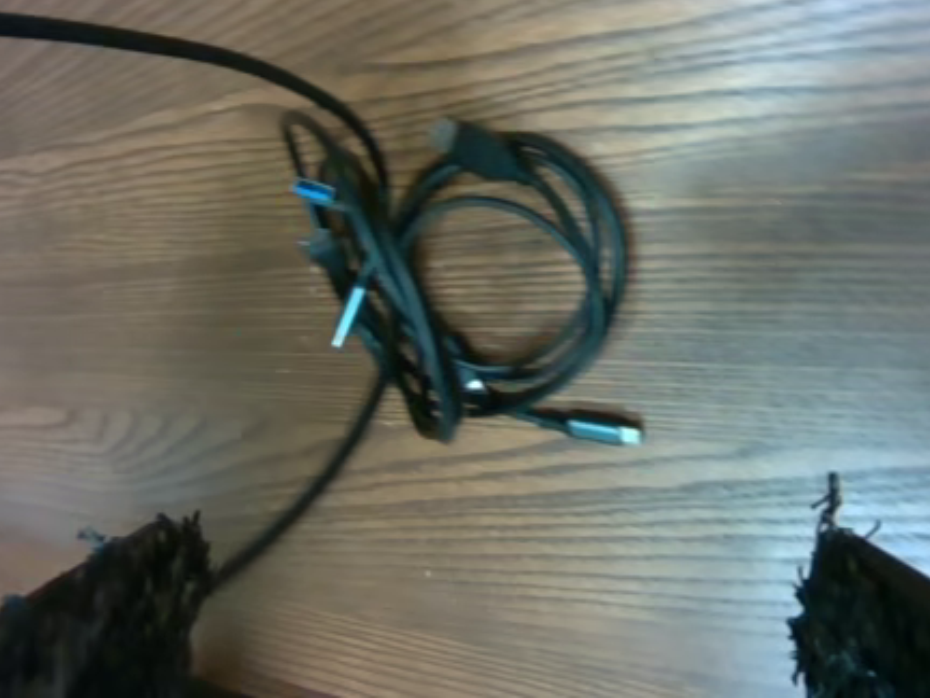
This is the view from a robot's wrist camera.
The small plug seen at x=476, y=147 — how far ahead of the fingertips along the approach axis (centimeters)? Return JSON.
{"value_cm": 19}
